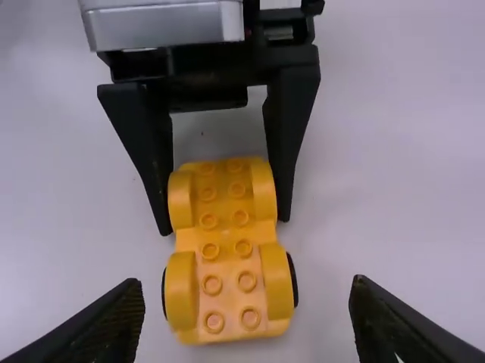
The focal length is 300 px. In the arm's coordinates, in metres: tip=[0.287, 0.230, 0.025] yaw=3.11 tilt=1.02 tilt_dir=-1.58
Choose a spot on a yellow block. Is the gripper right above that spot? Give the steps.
Yellow block: pixel (229, 289)
Spot straight below the gripper: (248, 313)
Gap right in the image ≈ -0.008 m
Gap up in the image ≈ 0.011 m
Image right, in the arm's axes = (cos(yaw), sin(yaw)) = (cos(3.11), sin(3.11)) = (-1.000, 0.032)
Image up, in the arm's axes = (-sin(yaw), cos(yaw)) = (-0.032, -1.000)
Move = gap right × image right + gap up × image up = -0.008 × (-1.000, 0.032) + 0.011 × (-0.032, -1.000) = (0.008, -0.011) m
Target = tip + move = (0.287, 0.230) + (0.008, -0.011) = (0.295, 0.219) m
Distance to move = √(0.008² + (-0.011)²) = 0.014 m
Lined up (within 0.02 m)? 0.014 < 0.02, so yes
